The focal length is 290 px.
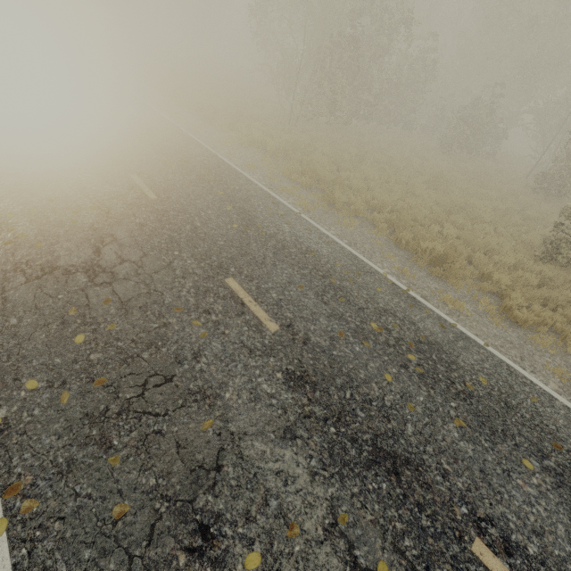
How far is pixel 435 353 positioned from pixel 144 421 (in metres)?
4.86

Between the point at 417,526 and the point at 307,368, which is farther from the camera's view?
the point at 307,368

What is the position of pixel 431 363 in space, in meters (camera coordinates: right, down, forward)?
(2.58, 1.38, 5.05)

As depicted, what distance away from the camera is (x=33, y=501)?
8.98ft

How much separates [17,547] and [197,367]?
222 cm

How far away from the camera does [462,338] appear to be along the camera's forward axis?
5836 millimetres

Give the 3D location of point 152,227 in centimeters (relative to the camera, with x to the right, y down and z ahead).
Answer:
(-296, -130, 634)

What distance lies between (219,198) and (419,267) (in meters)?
5.96

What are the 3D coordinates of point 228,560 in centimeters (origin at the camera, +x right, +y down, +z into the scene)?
(-53, 259, 268)

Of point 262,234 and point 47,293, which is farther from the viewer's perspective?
point 262,234

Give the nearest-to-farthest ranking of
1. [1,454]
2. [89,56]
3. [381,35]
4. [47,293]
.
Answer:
[1,454] → [47,293] → [381,35] → [89,56]

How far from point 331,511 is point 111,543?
2.16 meters

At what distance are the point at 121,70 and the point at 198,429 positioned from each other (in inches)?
1028

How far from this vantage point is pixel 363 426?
389 centimetres

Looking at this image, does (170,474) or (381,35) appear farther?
(381,35)

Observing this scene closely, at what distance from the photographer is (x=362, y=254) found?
782 cm

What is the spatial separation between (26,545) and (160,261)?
4.09m

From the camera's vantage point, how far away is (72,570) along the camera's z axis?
2.48 metres

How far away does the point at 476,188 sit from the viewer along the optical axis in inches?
581

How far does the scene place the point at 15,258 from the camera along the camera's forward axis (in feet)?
16.3

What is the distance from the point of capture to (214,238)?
6.50 metres

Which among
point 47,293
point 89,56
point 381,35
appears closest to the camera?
point 47,293

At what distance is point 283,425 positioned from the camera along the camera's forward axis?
3689 mm
